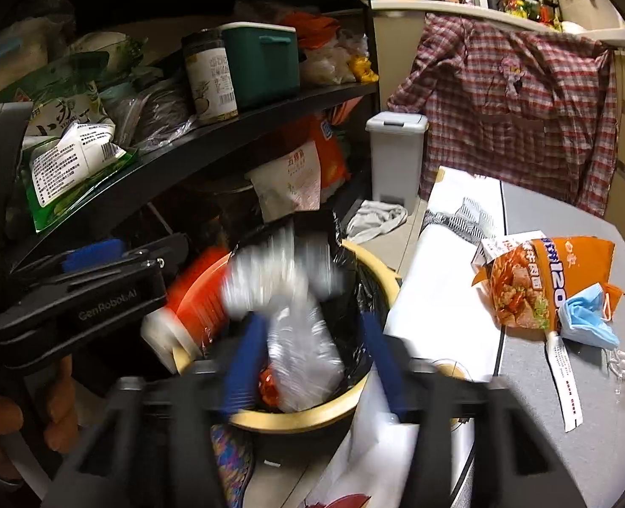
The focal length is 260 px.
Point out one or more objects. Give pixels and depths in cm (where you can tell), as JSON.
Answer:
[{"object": "cluttered black shelf", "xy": [227, 138], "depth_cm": 31.5}, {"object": "long white paper strip", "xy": [564, 383]}, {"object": "red package", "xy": [202, 290], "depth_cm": 33.7}, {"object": "plaid shirt", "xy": [520, 103]}, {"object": "grey table", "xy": [601, 448]}, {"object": "blue face mask", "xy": [588, 319]}]

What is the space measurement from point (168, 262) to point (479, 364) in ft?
0.825

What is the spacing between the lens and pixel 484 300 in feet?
0.752

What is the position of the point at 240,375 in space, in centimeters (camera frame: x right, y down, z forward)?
(-2.4, 4.1, 7.8)

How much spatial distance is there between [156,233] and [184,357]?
268 millimetres

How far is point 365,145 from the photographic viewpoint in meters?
0.996

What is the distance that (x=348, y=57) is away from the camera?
2.553ft

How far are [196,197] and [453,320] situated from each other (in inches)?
19.44

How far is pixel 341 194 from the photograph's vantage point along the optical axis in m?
0.876

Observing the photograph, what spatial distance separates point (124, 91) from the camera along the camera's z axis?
0.218 metres

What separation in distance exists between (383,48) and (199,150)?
901mm

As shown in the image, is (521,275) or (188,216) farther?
(188,216)

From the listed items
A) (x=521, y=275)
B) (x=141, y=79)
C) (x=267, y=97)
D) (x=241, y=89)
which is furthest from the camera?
(x=267, y=97)

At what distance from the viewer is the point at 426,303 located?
0.768 ft

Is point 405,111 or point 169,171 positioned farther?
point 405,111

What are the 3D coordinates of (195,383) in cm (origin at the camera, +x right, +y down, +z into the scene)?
(-3.7, 4.1, 6.9)

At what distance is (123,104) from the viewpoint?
0.222 meters

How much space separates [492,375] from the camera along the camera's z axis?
0.553 feet
